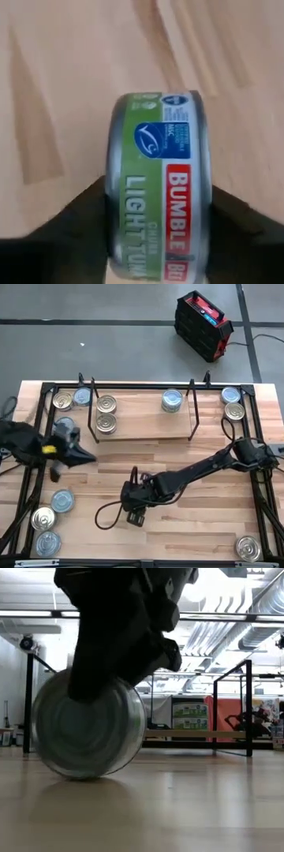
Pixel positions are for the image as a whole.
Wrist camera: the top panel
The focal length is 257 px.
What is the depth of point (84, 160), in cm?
17.6
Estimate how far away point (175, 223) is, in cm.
7.9
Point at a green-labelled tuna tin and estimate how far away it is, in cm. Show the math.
Position in the image: (162, 185)
Opposite edges: (105, 187), (211, 187)
Span in pixels = 211 - 105 = 106 px
True span ≈ 3.4 cm
Distance = focal length × true span / span in pixels = 257 × 3.4 / 106 = 8.2 cm
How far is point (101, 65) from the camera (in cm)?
17.7
